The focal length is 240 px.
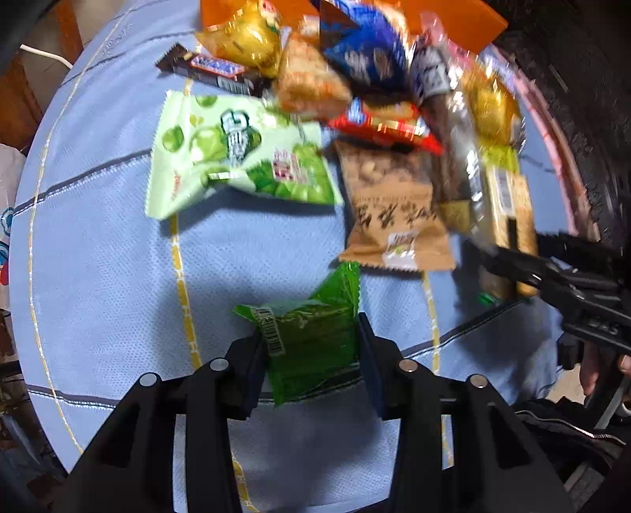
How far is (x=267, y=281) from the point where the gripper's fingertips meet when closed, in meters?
0.034

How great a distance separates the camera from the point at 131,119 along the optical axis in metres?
0.120

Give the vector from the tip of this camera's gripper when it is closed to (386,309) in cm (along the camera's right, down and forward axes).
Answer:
(4.5, -0.4, 1.3)

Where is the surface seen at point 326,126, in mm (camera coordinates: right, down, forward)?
(9, -91, 147)

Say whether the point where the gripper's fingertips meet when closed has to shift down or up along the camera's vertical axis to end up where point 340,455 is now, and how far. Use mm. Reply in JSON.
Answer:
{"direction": "down", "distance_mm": 99}

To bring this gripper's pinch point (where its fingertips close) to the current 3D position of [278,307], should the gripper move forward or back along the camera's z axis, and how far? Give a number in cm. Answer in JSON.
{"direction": "back", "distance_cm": 2.8}

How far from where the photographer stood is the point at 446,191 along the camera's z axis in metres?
0.123

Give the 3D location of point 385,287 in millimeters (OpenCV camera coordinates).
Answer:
(44, 17, 145)

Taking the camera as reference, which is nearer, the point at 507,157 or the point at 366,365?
the point at 366,365

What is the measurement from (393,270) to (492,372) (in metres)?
0.148

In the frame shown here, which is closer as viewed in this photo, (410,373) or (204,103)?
(410,373)

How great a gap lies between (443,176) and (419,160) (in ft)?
0.059

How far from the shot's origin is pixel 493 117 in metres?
0.122

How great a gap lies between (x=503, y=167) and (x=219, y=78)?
0.770 ft

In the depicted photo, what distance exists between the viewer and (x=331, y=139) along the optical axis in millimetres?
148

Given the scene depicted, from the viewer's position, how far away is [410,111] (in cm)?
12.0

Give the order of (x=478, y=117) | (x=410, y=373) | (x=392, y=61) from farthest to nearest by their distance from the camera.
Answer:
(x=478, y=117)
(x=392, y=61)
(x=410, y=373)

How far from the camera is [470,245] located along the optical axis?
166 millimetres

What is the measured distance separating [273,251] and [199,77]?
149 millimetres

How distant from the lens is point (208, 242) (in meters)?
0.126

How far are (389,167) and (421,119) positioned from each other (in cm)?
4.0

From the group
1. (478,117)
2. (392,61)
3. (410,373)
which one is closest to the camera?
(410,373)

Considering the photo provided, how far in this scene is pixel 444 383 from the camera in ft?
0.213

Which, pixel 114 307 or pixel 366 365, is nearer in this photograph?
pixel 366 365

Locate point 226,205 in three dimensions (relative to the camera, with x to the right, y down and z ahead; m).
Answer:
(-0.050, -0.032, 0.131)

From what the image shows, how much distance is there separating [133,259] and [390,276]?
0.158m

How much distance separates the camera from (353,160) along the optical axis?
0.441 feet
